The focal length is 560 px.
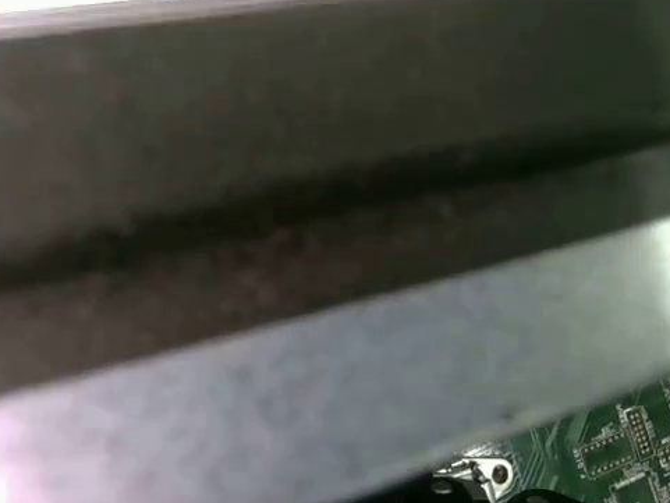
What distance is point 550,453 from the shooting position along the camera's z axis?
17.8 centimetres

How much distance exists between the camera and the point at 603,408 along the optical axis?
184 mm

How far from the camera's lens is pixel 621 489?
0.594 ft

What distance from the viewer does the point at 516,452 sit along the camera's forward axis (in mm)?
176

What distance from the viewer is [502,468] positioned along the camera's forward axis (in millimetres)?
174

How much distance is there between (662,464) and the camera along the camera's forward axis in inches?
7.31

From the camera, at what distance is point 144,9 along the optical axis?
0.647 feet

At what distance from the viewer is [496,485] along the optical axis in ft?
0.56
